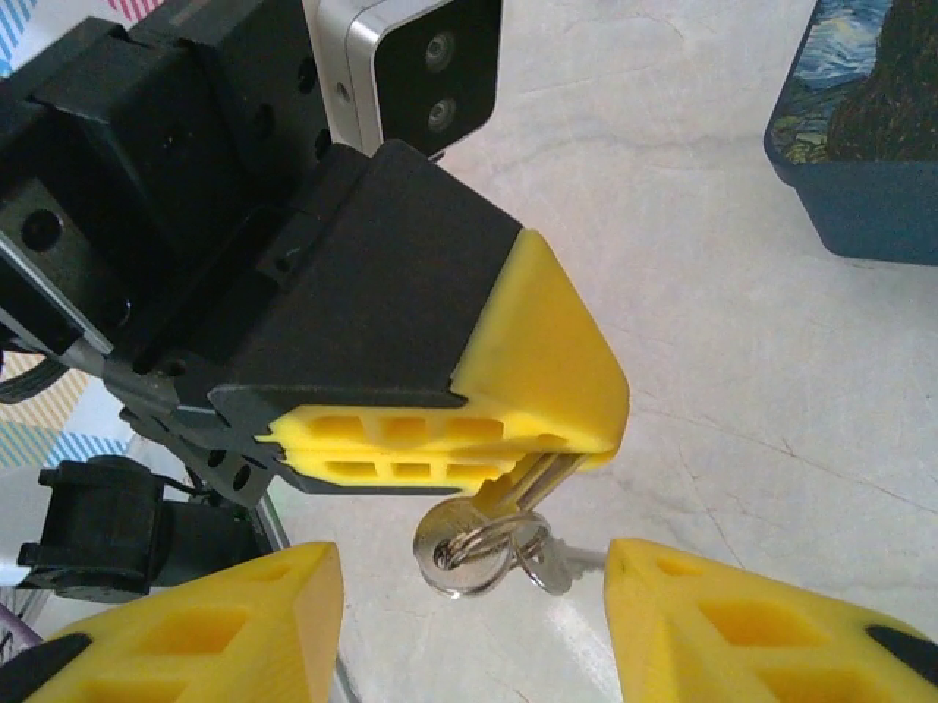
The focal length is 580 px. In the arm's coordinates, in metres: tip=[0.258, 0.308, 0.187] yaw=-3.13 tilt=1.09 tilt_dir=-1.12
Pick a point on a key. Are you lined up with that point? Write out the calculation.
Key: pixel (477, 545)
Where the gripper would land, going straight down: (473, 570)
Offset right in the picture: about 0.000 m
Offset up in the picture: about 0.004 m
Picture right, in the arm's axes = (cos(yaw), sin(yaw)) = (cos(-3.13), sin(-3.13)) = (-1.000, -0.012)
Picture up, in the arm's axes = (-sin(yaw), cos(yaw)) = (0.012, -1.000)
Move = offset right * picture right + offset up * picture up = 0.000 * (-1.000, -0.012) + 0.004 * (0.012, -1.000) = (0.000, -0.004) m
New position = tip + move = (0.258, 0.308) + (0.000, -0.004) = (0.258, 0.304) m
Distance to move = sqrt(0.000^2 + (-0.004)^2) = 0.004 m
Lined up (within 0.02 m)? 0.004 < 0.02, so yes
